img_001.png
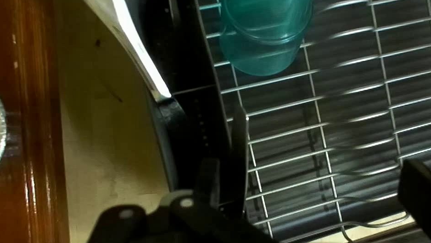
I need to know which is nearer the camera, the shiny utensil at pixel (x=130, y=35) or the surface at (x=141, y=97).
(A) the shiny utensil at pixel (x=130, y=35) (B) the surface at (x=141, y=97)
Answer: A
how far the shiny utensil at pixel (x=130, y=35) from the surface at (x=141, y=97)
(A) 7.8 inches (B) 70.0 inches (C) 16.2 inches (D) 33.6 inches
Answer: A
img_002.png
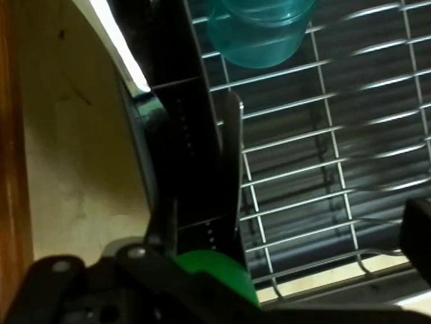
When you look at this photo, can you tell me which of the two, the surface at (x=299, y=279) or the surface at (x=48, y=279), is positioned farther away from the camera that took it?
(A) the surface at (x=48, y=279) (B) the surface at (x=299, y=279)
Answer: B
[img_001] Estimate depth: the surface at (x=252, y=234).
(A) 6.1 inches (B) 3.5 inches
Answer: B
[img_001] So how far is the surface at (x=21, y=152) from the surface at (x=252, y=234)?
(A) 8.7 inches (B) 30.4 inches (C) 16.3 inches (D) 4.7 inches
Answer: A
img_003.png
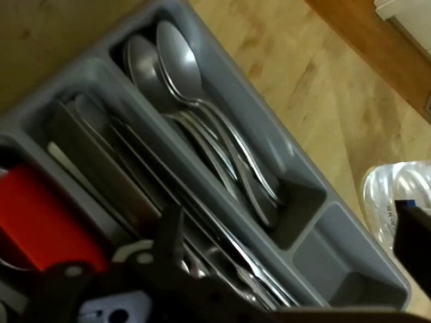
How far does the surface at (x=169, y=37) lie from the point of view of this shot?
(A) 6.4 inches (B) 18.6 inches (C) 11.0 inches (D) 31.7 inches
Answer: C
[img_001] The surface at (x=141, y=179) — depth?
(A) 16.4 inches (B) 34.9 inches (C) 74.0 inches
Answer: A
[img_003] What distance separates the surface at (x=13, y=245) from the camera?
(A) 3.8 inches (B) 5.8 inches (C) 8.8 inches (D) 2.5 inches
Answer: C
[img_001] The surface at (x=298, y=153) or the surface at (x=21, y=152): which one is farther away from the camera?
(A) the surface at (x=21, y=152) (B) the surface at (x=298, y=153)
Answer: B
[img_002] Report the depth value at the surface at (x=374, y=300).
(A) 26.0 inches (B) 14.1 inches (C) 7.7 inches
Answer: B
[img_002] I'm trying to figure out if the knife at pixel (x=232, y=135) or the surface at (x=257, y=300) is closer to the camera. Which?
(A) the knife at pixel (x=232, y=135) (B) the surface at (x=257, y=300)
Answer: A
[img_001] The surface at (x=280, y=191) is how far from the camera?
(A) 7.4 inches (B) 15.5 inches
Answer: B
